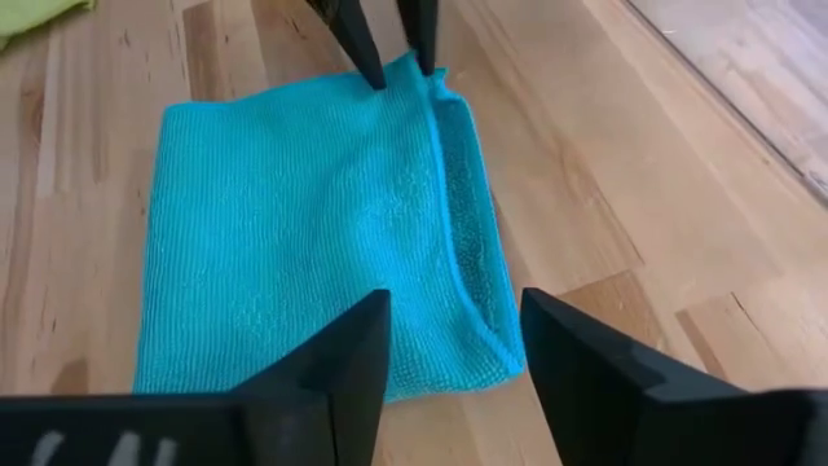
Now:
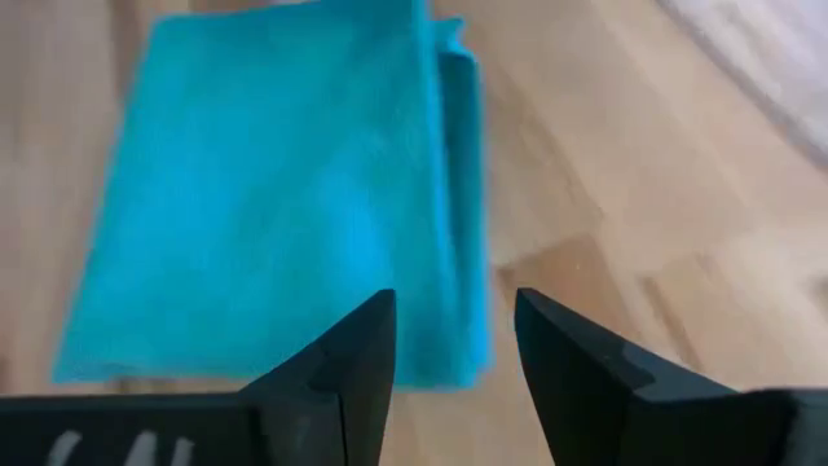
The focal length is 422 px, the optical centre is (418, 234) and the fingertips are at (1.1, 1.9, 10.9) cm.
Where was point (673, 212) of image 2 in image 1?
[709, 255]
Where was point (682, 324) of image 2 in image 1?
[715, 356]
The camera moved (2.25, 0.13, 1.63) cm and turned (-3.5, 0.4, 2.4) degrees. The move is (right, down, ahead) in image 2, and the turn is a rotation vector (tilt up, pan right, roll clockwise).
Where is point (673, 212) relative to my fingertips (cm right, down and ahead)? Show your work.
In image 1: (709, 255)
Lens distortion: small
With the camera's turn undone = (709, 255) rotated by (3.5, -0.4, -2.4) degrees = (705, 217)
Shift in x = 705 - 673 = 32 px
Pixels from centre = 705 - 418 = 287 px
Depth = (focal length * move right - pixels from centre * move ahead) / shift = (422 * 2.25 - 287 * 1.63) / 32 = (949.5 - 467.81) / 32 = 481.69 / 32 = 15.1 cm
Right of the camera = (x - centre x) * depth / focal length = (673 - 418) * 15.1 / 422 = 9.1 cm
Down from the camera = (y - centre y) * depth / focal length = (212 - 234) * 15.1 / 422 = -0.8 cm
Offset = (right, down, depth) - fingertips = (9.1, -0.8, 15.1) - (1.1, 1.9, 10.9) = (8.0, -2.7, 4.2) cm
Would closing now pinch that exact spot? no
